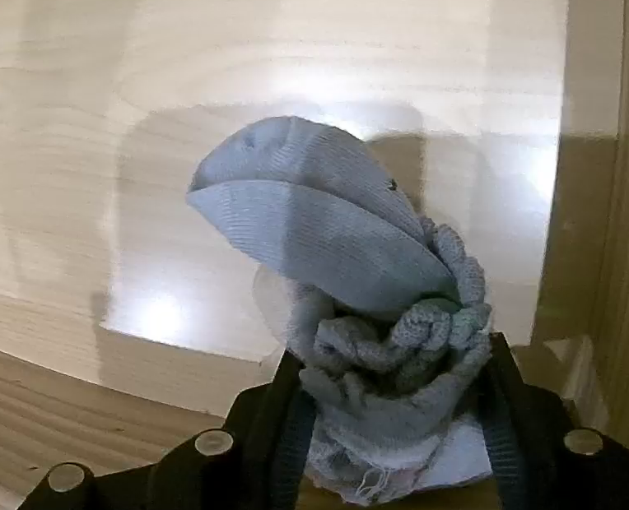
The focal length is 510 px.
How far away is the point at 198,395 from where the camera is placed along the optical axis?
0.165 meters

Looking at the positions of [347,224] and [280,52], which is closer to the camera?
[347,224]

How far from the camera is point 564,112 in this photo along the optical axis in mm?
128

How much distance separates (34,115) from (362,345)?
0.145m

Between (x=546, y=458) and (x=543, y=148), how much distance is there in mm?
91

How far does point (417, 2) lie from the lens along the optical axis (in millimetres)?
131

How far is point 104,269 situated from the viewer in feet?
0.539

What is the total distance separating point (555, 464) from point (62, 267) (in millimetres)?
164

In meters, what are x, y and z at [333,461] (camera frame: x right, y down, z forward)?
(0.003, 0.048, 0.113)

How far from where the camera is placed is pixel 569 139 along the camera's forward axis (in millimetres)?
130

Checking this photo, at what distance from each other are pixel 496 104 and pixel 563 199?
34 mm

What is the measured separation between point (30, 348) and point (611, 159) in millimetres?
217

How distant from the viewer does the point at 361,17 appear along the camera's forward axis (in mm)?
135

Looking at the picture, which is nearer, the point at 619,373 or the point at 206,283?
the point at 619,373

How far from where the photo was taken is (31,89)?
0.527ft

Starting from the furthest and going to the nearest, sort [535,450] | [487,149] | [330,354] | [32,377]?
1. [32,377]
2. [487,149]
3. [330,354]
4. [535,450]

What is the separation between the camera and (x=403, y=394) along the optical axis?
0.343 ft

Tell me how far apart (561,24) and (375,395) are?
4.51 inches

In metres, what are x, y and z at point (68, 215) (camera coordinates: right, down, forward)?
(-0.087, -0.012, 0.164)

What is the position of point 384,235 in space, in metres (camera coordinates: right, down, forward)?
(0.014, -0.004, 0.105)

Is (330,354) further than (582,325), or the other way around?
(582,325)

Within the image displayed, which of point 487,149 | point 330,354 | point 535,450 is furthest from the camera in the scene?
point 487,149

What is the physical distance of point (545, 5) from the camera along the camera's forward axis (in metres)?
0.124
